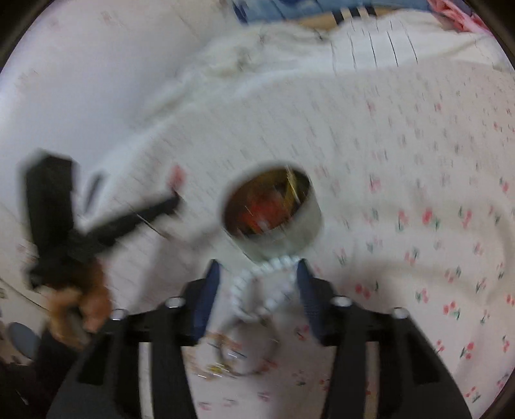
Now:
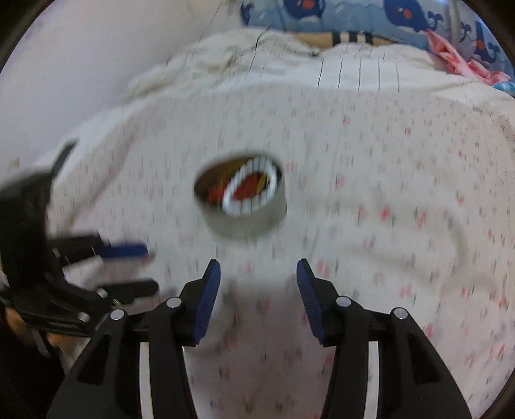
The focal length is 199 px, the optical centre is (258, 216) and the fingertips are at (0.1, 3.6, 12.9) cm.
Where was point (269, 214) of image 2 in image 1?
[303, 230]
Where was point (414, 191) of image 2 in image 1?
[456, 183]
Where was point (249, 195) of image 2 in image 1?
[280, 210]
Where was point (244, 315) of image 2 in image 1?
[283, 341]
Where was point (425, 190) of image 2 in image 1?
[468, 180]
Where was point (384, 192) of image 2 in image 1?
[425, 188]
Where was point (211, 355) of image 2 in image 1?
[252, 377]
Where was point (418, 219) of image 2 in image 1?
[463, 218]
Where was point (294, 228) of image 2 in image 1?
[331, 243]
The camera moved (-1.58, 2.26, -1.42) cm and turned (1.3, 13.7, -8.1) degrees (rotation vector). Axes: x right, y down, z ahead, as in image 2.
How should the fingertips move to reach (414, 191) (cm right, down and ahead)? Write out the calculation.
Match in image 1: (456, 183)
Lens distortion: too large to triangulate
Depth ≈ 16.6 cm
Right of the camera ≈ 16.9 cm
Down from the camera ≈ -2.7 cm
Offset = (right, down, depth) − fingertips = (16.9, -2.7, 16.6) − (0.1, 3.6, 12.9) = (16.8, -6.3, 3.7) cm
If I closed now, would that point be between the fingertips? no
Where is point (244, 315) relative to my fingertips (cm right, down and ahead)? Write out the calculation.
Match in image 1: (283, 341)
Lens distortion: too large to triangulate
Depth ≈ 15.4 cm
Right of the camera ≈ -1.2 cm
Down from the camera ≈ 8.5 cm
Offset = (right, down, depth) − fingertips = (-1.2, 8.5, 15.4) − (0.1, 3.6, 12.9) = (-1.3, 4.9, 2.5) cm
If I closed now, would that point be between the fingertips? no
